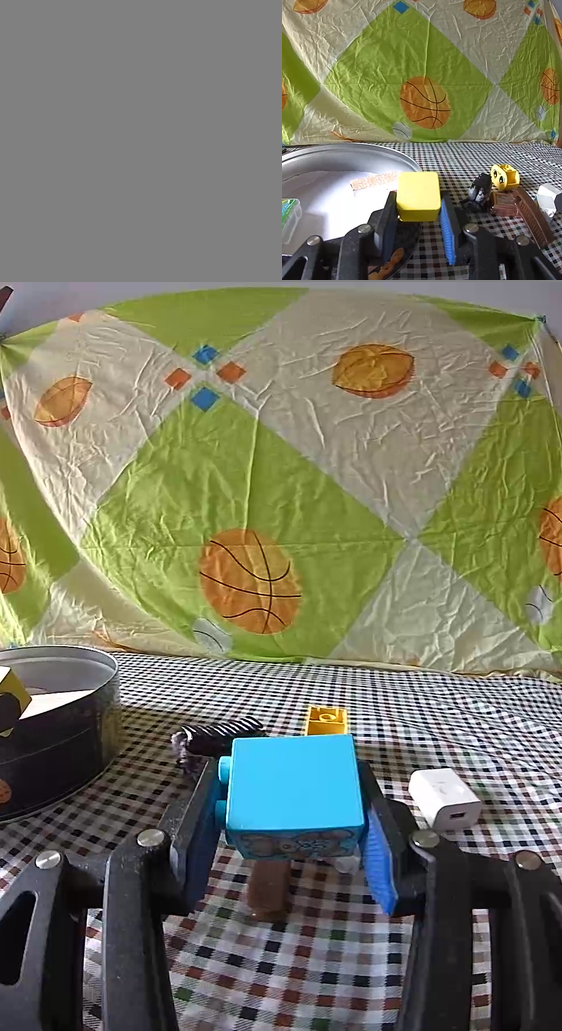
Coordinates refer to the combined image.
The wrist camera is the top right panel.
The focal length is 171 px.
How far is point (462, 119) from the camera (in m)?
0.528
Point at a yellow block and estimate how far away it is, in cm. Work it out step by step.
Pixel: (419, 195)
Edges: (396, 196), (440, 196)
Apparent size = 440 - 396 = 44 px
Actual size ~ 2.9 cm
Distance = focal length * actual size / apparent size = 171 * 2.9 / 44 = 11.3 cm
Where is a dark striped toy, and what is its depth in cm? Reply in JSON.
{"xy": [480, 192], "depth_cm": 21.2}
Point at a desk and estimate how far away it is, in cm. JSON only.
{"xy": [479, 157], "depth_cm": 44.9}
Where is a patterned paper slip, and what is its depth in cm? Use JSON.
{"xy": [375, 182], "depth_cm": 22.1}
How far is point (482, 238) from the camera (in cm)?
7.0
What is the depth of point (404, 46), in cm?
41.8
